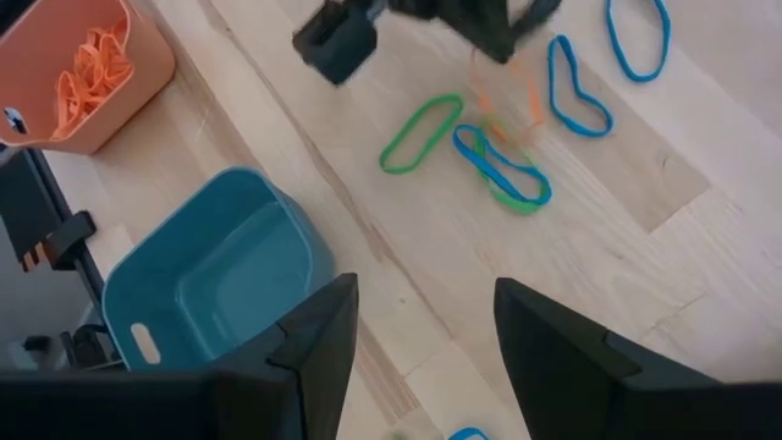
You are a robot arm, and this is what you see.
- Looking at this image, if the gripper moves 8.6 in forward, will the fingertips stop short of the orange basket at x=39, y=44? (yes/no)
= yes
- Judging by the camera view, is the blue basket at x=235, y=260 farther away than 21 in from the gripper's fingertips, straight-line? (yes/no)
= no
- On which side of the orange basket at x=39, y=44 do the gripper's jaws appear in the photo, left or right?
= right
- vertically in the picture, does the blue basket at x=235, y=260 go down or up to reach the orange basket at x=39, y=44?
= up
